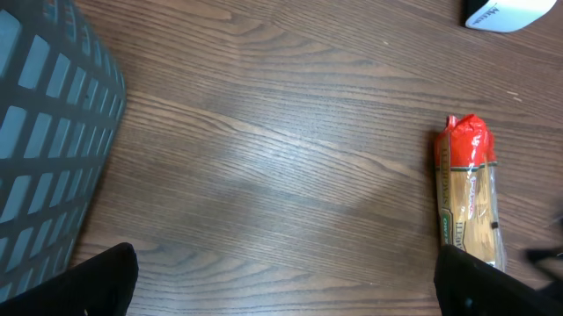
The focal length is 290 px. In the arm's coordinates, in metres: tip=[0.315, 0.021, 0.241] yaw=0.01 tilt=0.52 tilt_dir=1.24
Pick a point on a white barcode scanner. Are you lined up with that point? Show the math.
White barcode scanner: at (497, 16)
Spot straight below the gripper: (242, 193)
Error right in the picture ≈ 0.324 m
Error up in the picture ≈ 0.230 m
Picture right, in the arm's axes = (cos(yaw), sin(yaw)) = (cos(0.01), sin(0.01)) = (1.000, 0.010)
Picture up, in the arm's axes = (-sin(yaw), cos(yaw)) = (-0.010, 1.000)
Move = error right × picture right + error up × picture up = 0.324 × (1.000, 0.010) + 0.230 × (-0.010, 1.000) = (0.322, 0.233) m
Goal = tip + move = (0.315, 0.021) + (0.322, 0.233) = (0.637, 0.254) m
Distance to move = √(0.322² + 0.233²) = 0.397 m
Lined up (within 0.02 m)? 0.397 ≥ 0.02, so no
